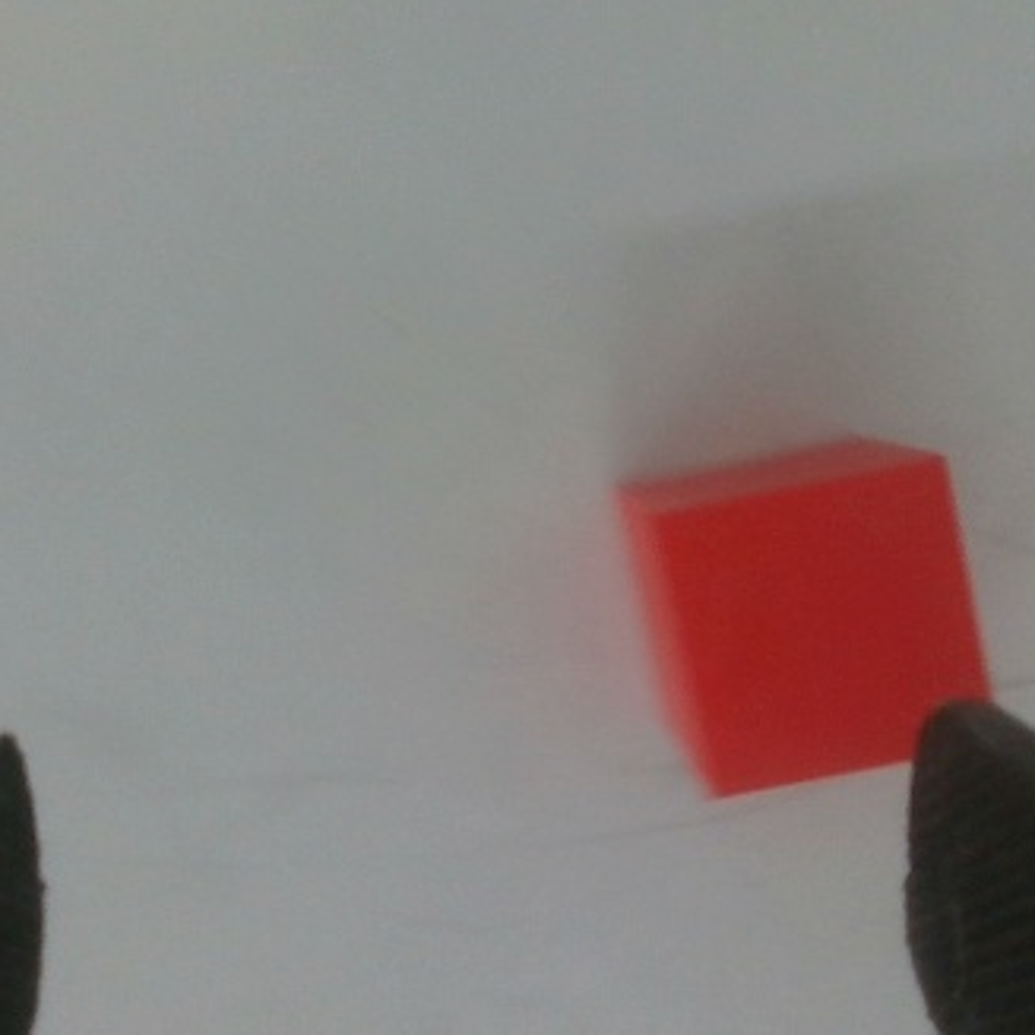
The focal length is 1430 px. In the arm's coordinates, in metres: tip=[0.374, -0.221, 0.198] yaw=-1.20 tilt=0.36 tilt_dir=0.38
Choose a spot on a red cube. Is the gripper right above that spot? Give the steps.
Red cube: pixel (799, 549)
Spot straight below the gripper: (479, 595)
Error right in the image ≈ 0.051 m
Error up in the image ≈ 0.012 m
Image right, in the arm's axes = (cos(yaw), sin(yaw)) = (cos(-1.20), sin(-1.20)) = (0.362, -0.932)
Image up, in the arm's axes = (-sin(yaw), cos(yaw)) = (0.932, 0.362)
Move = error right × image right + error up × image up = 0.051 × (0.362, -0.932) + 0.012 × (0.932, 0.362) = (0.030, -0.043) m
New position = tip + move = (0.374, -0.221) + (0.030, -0.043) = (0.404, -0.264) m
Length of the move = √(0.030² + (-0.043)²) = 0.052 m
Lined up (within 0.02 m)? 0.052 ≥ 0.02, so no
